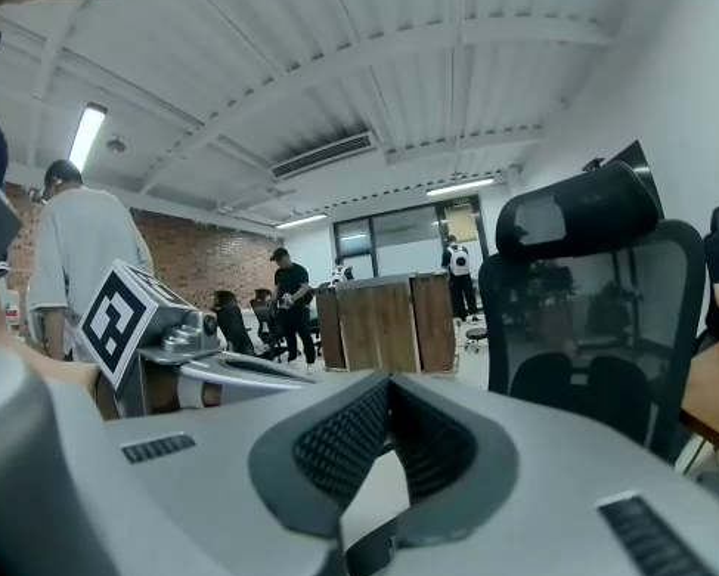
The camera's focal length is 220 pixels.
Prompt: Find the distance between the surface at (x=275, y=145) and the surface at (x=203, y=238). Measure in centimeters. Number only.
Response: 216.6

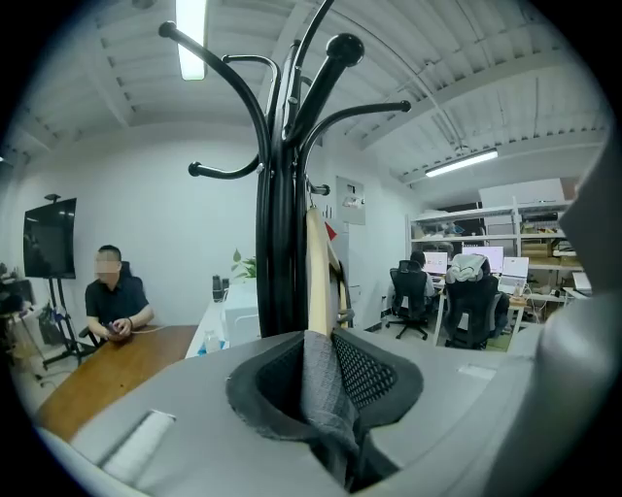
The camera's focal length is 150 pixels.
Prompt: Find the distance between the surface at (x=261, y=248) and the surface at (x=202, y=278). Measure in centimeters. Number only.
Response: 143.6

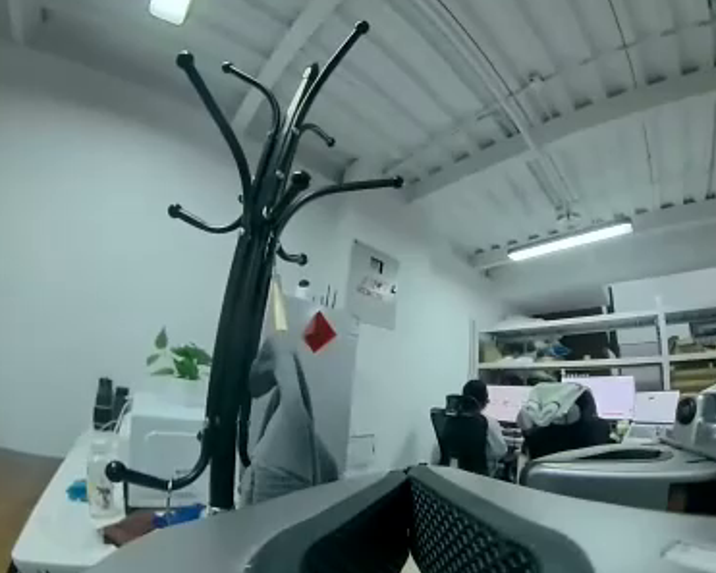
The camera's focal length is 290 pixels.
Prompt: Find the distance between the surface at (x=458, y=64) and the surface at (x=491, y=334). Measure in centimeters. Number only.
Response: 262.3

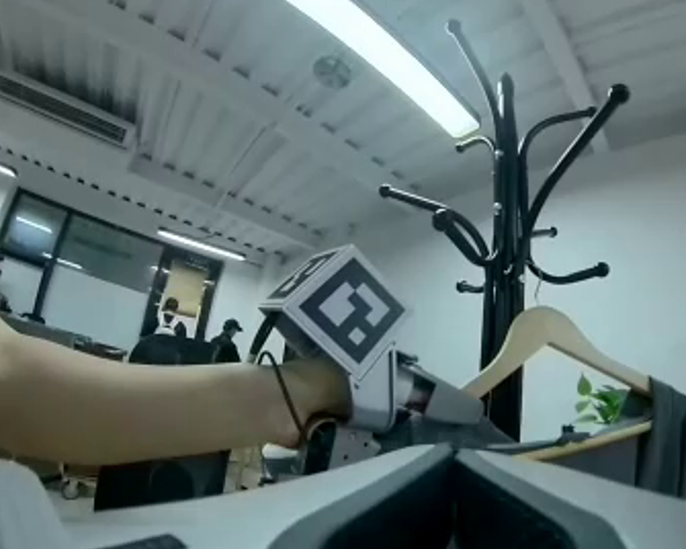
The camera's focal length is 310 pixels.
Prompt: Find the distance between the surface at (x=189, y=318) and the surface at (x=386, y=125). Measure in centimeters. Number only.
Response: 398.1

